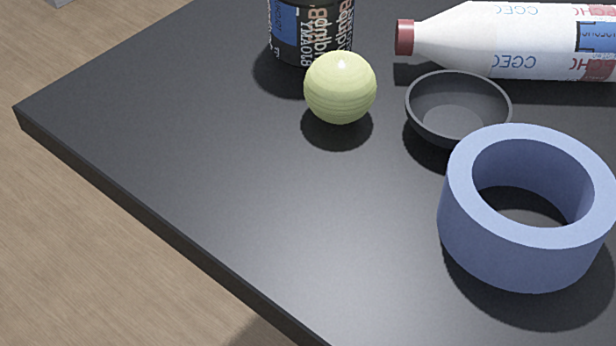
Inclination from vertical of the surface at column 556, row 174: 0 degrees
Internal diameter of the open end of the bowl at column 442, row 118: 3.0 inches
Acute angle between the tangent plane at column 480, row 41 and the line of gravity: 33 degrees
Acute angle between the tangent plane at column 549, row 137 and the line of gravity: 90 degrees
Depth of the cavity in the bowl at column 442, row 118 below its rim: 0.9 inches
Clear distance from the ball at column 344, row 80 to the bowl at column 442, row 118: 0.9 inches
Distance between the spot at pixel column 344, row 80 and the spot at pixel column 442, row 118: 3.6 inches
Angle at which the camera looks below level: 48 degrees
